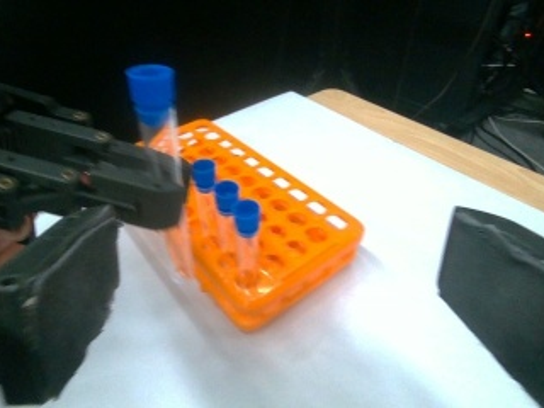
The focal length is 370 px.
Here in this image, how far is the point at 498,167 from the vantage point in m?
0.475

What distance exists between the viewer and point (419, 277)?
0.322 m

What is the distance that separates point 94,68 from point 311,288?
3.022 feet

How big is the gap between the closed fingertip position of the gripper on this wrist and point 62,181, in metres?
0.087

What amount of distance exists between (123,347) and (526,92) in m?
2.219

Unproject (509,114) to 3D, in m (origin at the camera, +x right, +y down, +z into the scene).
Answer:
(1.117, -0.423, 1.836)

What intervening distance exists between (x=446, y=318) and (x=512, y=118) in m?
1.872

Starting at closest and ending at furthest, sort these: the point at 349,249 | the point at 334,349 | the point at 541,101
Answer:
the point at 334,349 < the point at 349,249 < the point at 541,101

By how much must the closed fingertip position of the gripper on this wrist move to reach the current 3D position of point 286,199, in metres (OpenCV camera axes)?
(0.013, -0.010, 0.210)

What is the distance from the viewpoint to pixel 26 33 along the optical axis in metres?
0.791

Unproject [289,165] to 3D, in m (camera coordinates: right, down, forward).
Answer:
(0.020, -0.046, 0.445)

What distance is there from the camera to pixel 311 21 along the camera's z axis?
147.7cm

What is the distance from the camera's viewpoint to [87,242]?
0.070 meters

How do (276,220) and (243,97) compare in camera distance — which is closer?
(276,220)

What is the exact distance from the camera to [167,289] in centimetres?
30.8

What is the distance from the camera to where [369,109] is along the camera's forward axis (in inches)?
23.23

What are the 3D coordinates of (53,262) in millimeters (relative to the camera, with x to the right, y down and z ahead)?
(-38, 10, 61)

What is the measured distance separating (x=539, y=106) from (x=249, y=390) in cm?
209.0

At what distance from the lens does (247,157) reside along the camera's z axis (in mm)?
374

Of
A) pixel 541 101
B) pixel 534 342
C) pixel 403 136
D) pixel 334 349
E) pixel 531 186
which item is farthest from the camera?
pixel 541 101

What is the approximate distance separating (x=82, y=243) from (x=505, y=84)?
80.50 inches

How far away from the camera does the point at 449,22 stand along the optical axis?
1.282 meters

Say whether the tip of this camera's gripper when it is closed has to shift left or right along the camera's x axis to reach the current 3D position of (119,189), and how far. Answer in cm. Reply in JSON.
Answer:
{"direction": "left", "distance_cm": 6.1}

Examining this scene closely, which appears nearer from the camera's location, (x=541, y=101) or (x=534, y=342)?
(x=534, y=342)

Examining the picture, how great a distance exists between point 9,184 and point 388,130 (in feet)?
1.629

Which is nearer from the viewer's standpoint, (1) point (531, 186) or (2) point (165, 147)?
(2) point (165, 147)

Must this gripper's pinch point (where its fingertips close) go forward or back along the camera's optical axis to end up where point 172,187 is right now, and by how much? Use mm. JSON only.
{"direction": "forward", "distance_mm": 38}
